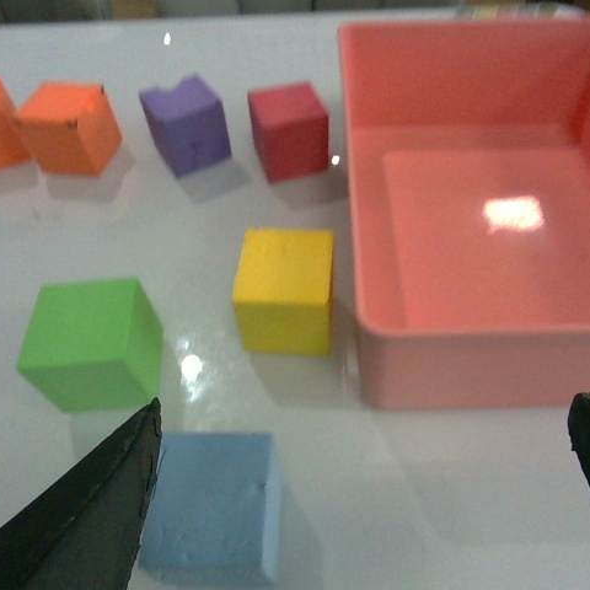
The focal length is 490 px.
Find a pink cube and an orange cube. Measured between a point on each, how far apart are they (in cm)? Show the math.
Pink cube: pixel (288, 116), depth: about 41.6 cm
Orange cube: pixel (66, 123), depth: about 42.2 cm
Gap in the image plane: about 19.3 cm
Depth gap = 42.2 - 41.6 = 0.6 cm
Distance = sqrt(gap in the image plane^2 + depth gap^2) = sqrt(19.3^2 + 0.6^2) = 19.3 cm
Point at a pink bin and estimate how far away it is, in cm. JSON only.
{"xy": [523, 150], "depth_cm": 47.1}
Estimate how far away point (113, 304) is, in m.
0.29
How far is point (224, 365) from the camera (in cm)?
34.4
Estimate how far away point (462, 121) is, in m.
0.49
